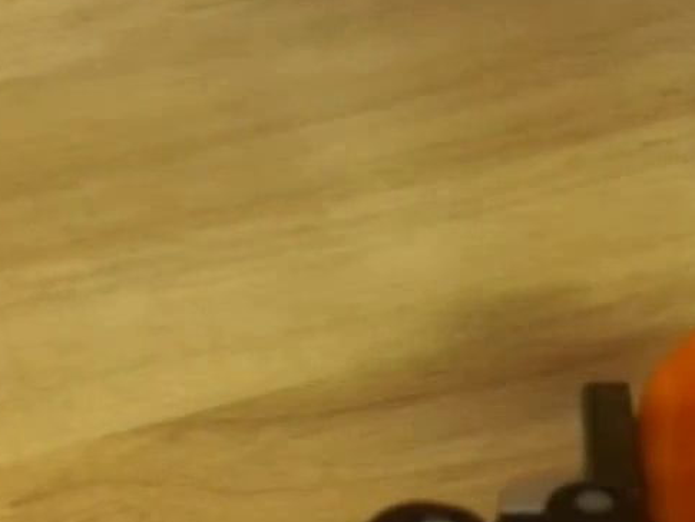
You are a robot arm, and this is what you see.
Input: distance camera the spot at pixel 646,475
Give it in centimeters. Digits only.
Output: 14.6
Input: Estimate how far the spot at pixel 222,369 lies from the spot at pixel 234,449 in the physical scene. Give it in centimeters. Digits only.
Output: 1.9
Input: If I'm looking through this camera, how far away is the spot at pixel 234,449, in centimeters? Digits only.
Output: 24.4
